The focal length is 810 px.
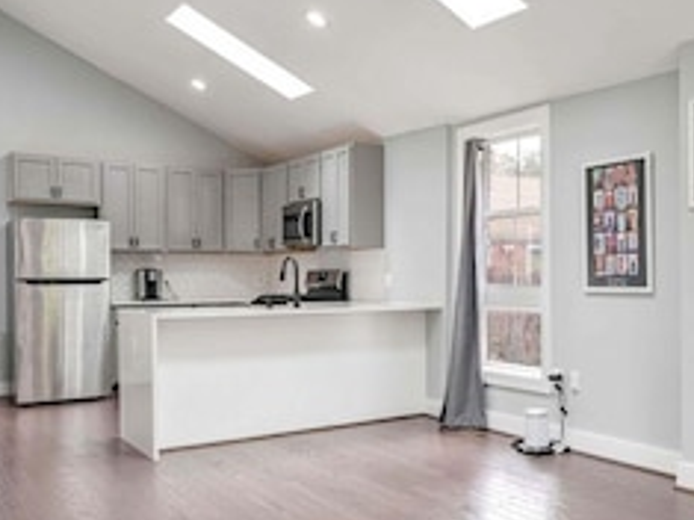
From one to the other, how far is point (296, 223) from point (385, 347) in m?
1.94

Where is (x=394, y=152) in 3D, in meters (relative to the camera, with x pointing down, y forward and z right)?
(-0.90, 6.79, 0.44)

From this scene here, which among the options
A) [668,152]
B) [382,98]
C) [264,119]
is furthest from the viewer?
[264,119]

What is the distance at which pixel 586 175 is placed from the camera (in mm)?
4841

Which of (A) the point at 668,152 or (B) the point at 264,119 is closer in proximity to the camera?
(A) the point at 668,152

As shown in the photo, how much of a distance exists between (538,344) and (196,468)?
2293 millimetres

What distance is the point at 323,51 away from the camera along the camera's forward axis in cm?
582

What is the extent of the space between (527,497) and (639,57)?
2454mm

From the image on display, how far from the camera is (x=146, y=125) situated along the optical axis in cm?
857

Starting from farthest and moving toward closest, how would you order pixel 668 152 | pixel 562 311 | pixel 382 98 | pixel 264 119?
pixel 264 119 → pixel 382 98 → pixel 562 311 → pixel 668 152

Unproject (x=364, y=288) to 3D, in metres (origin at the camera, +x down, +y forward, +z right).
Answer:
(0.25, 7.26, 0.21)

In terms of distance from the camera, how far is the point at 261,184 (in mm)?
8777

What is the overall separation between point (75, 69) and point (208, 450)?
4.58 metres

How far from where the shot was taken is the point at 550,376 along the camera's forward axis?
5.05 meters

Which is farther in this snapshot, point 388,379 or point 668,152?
point 388,379

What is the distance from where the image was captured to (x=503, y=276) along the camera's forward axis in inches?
224

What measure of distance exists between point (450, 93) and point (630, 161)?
1494 mm

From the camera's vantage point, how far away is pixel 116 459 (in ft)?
17.2

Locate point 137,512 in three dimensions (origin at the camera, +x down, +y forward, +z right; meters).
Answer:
(1.20, 4.08, -0.95)

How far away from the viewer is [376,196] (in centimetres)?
694

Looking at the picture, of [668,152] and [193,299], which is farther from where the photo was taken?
[193,299]

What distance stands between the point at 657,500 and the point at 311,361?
109 inches

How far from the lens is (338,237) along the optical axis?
712 cm
